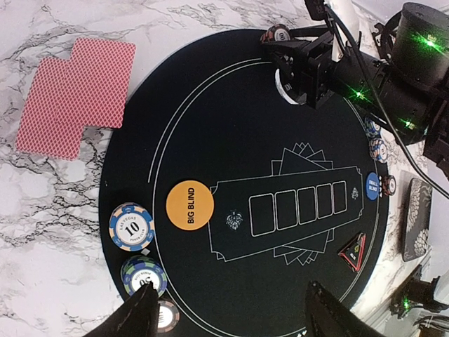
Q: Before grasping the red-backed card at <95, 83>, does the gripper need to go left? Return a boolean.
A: true
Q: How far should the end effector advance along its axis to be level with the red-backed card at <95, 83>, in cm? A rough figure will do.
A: ~14cm
